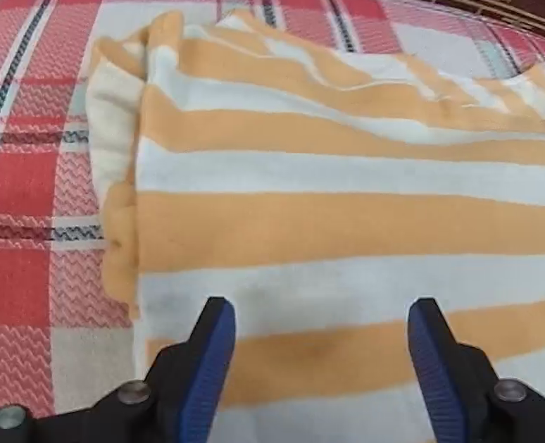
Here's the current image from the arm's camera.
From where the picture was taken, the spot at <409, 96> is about 9.4 in away.
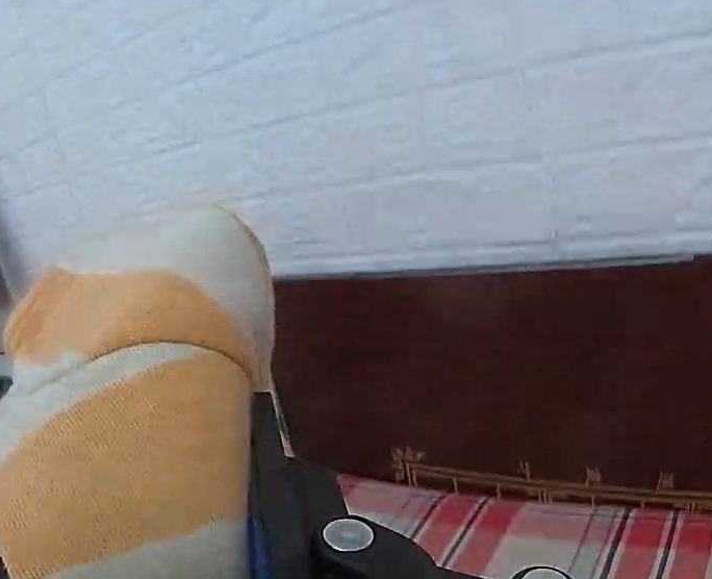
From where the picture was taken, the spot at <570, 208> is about 21.9 in away.
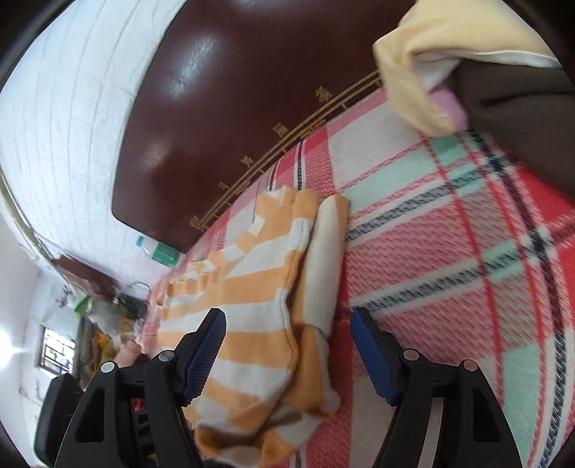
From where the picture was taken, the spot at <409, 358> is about 2.7 in away.
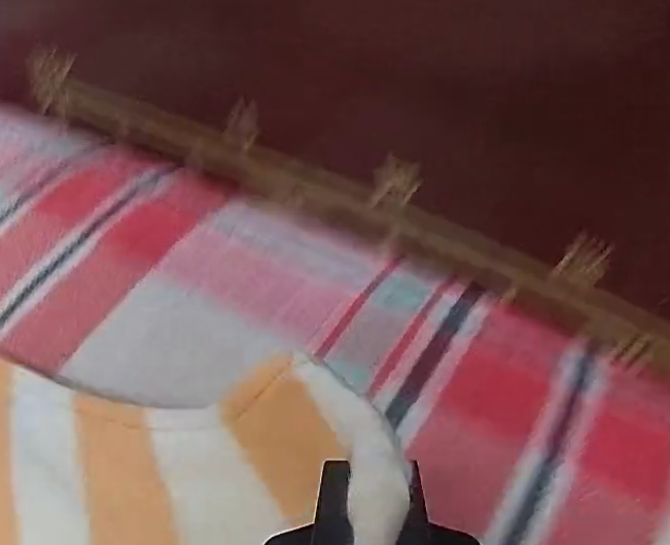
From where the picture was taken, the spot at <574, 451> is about 7.4 in away.
